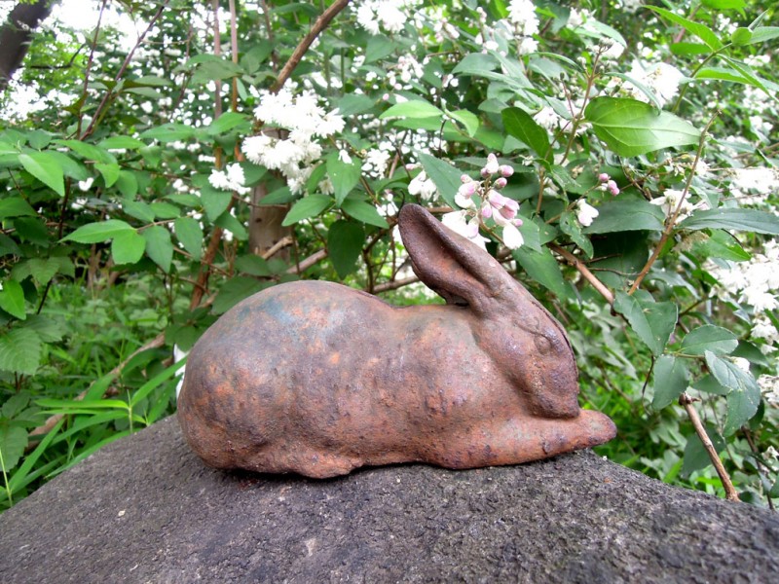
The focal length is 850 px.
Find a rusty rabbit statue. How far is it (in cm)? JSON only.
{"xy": [389, 374], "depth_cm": 52.4}
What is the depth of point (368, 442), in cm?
52.4
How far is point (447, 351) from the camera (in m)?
0.518
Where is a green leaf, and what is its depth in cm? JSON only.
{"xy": [637, 127], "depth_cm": 53.8}
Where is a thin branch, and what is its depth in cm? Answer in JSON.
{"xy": [677, 210], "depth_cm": 55.5}
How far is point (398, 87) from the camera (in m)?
0.699
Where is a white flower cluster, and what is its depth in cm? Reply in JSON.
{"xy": [298, 136], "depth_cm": 64.6}
